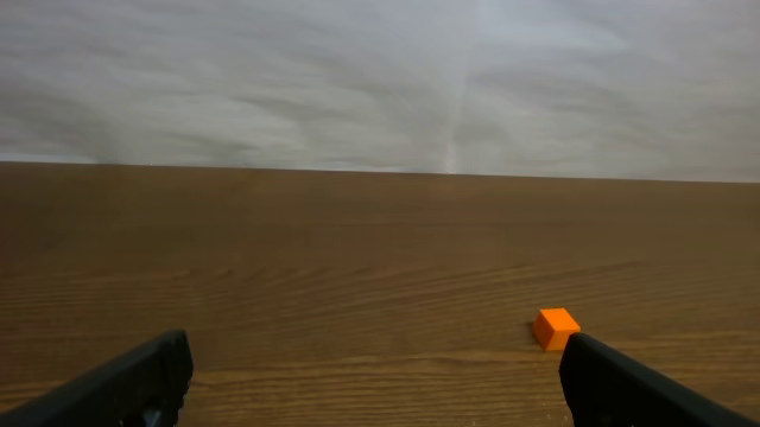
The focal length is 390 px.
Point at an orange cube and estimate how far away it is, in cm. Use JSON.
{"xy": [555, 324], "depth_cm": 33.6}
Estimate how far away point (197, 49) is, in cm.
52.3
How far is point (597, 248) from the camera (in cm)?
50.9
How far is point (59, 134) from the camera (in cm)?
54.7
